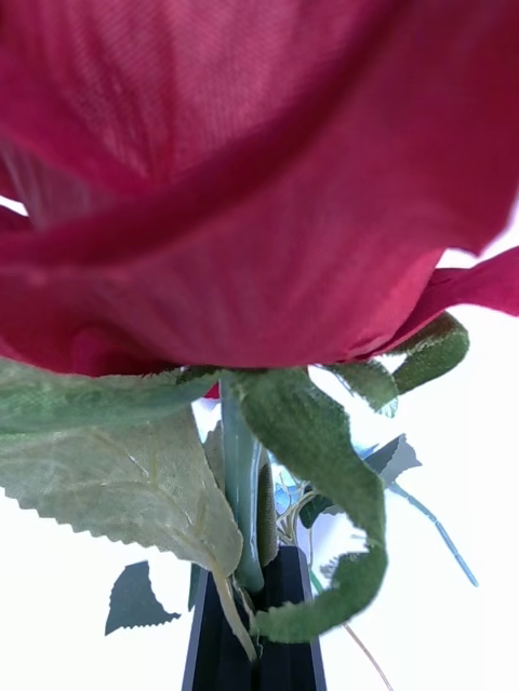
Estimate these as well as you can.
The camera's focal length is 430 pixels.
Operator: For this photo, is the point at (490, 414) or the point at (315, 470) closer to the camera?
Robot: The point at (315, 470) is closer.
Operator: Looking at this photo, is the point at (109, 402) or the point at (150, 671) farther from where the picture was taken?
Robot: Looks like the point at (150, 671).
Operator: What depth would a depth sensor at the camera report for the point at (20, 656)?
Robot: It's 24.0 cm away.
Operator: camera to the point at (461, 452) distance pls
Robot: 38.0 cm from the camera.
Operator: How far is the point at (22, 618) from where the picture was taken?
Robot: 24.5 cm from the camera.
